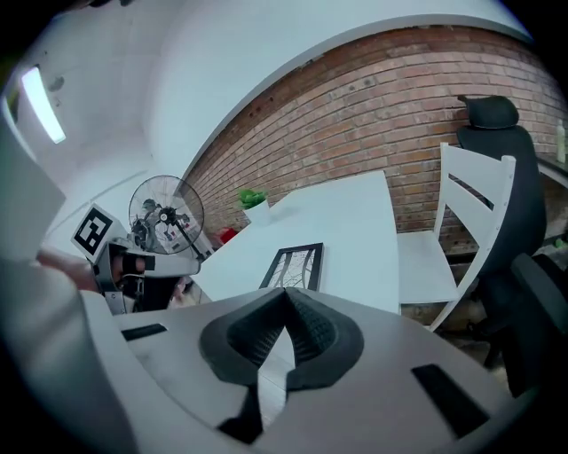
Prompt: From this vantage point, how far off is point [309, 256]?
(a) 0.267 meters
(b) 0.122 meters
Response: (a) 0.267 meters

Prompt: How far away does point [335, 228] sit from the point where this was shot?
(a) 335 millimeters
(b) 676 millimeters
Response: (a) 335 millimeters

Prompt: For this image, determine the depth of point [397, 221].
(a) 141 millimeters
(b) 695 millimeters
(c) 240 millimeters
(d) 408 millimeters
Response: (b) 695 millimeters

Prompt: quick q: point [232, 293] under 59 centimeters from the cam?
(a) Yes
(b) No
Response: (a) Yes

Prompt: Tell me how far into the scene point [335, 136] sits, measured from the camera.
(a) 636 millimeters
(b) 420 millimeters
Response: (a) 636 millimeters

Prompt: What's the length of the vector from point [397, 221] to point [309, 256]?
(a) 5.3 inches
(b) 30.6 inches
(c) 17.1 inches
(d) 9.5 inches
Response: (b) 30.6 inches

